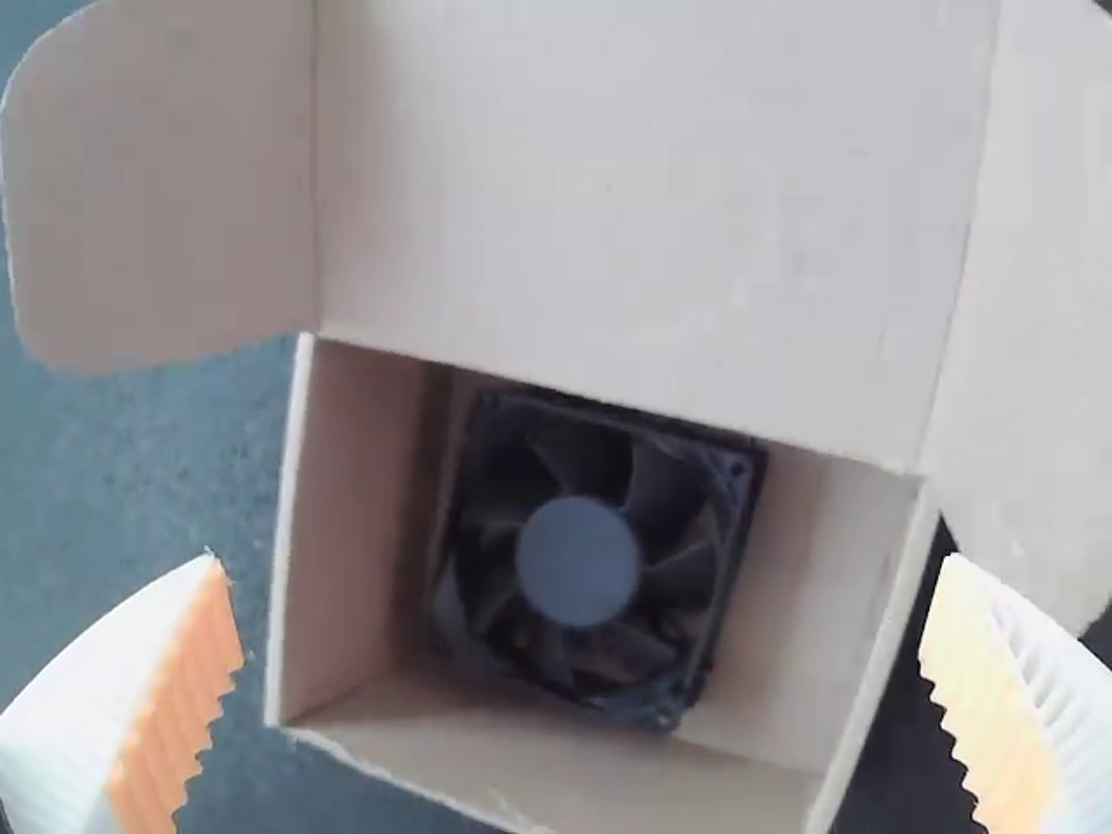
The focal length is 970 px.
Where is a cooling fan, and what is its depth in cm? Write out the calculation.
Position in the image: (582, 565)
Endpoints: (449, 519), (730, 592)
Apparent size = √((730 - 449)² + (592 - 519)²) = 290 px
Actual size ≈ 9.6 cm
Depth = focal length · actual size / apparent size = 970 · 9.6 / 290 = 32.1 cm
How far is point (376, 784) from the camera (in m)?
0.38
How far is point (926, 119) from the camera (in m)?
0.17
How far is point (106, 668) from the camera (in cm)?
10.0
